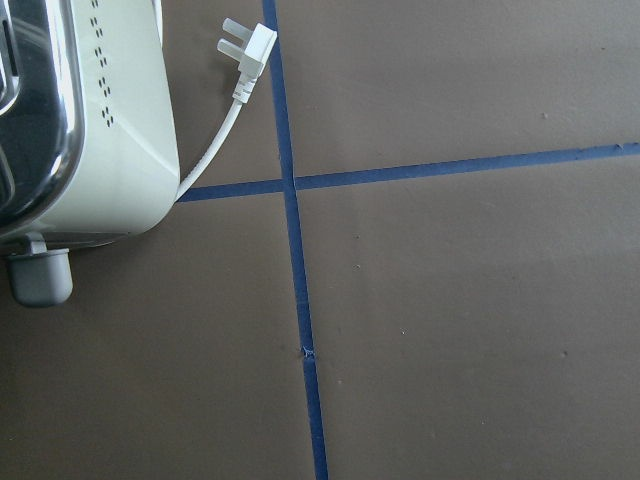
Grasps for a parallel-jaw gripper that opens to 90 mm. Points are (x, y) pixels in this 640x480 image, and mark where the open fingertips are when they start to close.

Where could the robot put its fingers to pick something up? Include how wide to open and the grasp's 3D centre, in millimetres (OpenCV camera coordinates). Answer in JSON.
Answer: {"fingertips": [[224, 46], [290, 78]], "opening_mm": 54, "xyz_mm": [-47, -134, 347]}

